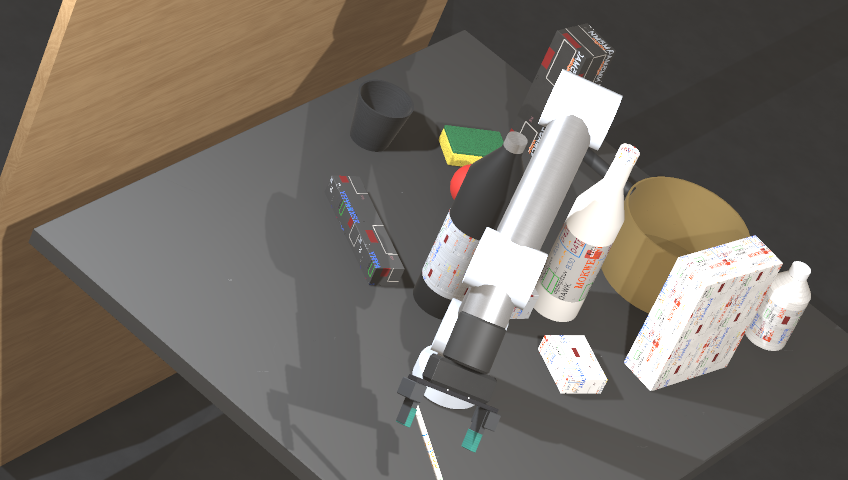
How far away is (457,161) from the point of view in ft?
17.053

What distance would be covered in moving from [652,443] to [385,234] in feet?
1.613

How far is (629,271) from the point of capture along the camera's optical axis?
5.077 m

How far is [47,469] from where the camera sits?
535.4 cm

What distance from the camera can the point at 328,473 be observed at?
4578 mm

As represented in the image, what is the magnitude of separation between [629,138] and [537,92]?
1.368m

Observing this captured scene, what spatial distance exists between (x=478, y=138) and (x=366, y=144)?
0.187m

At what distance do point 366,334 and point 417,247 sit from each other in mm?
239

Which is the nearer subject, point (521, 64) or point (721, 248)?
point (721, 248)

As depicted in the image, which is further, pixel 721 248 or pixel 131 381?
pixel 131 381

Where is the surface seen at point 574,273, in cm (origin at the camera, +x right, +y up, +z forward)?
(21.7, -4.8, 494.5)

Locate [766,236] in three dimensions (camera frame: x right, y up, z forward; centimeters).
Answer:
(65.2, 0.7, 651.7)

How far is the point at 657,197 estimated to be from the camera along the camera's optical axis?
5.191 meters

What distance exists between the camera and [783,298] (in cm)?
507.0

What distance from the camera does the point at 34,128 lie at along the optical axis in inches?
184.42

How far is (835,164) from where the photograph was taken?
678.8cm

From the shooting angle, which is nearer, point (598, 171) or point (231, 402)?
point (231, 402)
